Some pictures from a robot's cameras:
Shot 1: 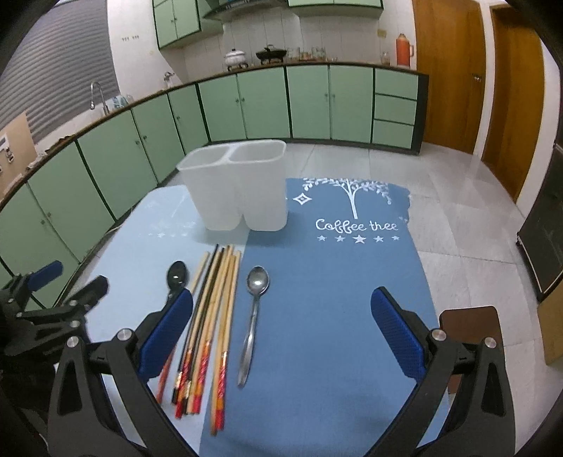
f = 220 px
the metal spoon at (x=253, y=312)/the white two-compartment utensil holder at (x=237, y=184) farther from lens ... The white two-compartment utensil holder
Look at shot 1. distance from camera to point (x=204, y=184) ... 280 mm
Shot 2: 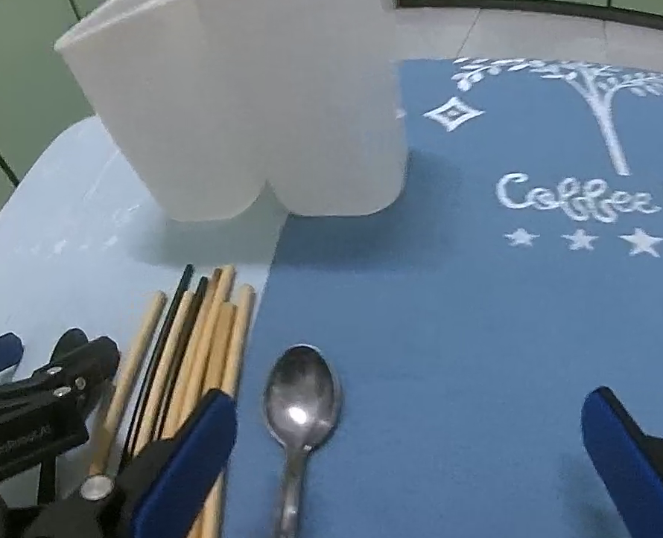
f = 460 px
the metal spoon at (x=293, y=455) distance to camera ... 150 mm
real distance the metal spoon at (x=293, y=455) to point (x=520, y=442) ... 78 mm
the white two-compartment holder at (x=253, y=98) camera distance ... 177 mm
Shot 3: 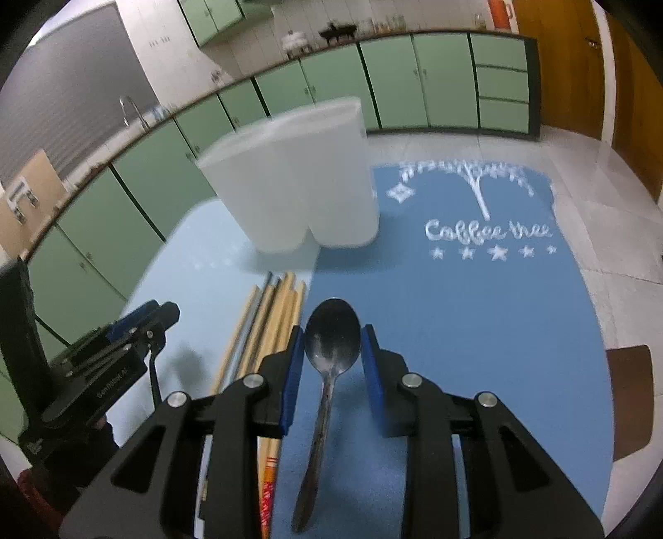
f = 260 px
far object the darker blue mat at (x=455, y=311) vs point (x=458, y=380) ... The darker blue mat at (x=455, y=311)
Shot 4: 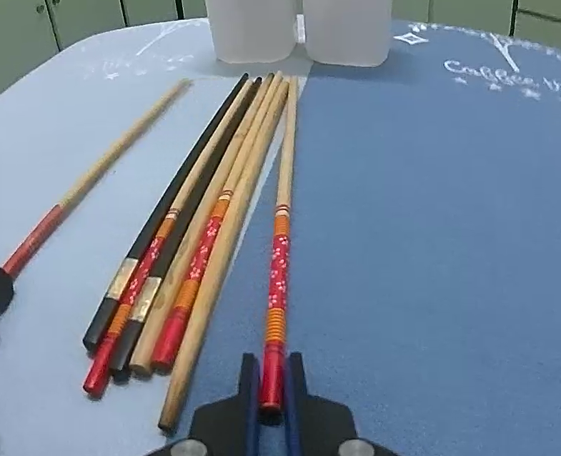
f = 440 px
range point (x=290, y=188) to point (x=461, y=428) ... 125 mm
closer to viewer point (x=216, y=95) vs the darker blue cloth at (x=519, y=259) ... The darker blue cloth at (x=519, y=259)
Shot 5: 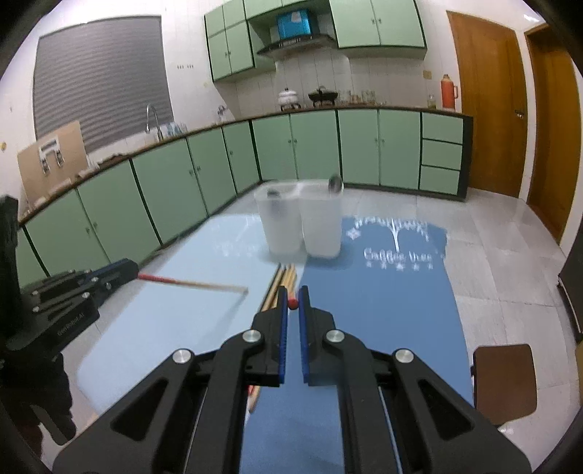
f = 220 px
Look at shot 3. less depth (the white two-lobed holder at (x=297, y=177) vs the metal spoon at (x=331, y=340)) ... The metal spoon
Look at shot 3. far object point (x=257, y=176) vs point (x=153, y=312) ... Point (x=257, y=176)
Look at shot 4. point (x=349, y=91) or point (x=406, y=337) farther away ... Point (x=349, y=91)
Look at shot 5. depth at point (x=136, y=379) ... 214 mm
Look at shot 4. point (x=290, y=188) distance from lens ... 197 mm
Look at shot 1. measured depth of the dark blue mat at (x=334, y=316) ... 224 mm
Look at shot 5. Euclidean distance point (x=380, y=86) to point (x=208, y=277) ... 2387 mm
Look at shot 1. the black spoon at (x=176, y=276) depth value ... 271 mm
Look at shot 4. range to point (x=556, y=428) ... 102 mm
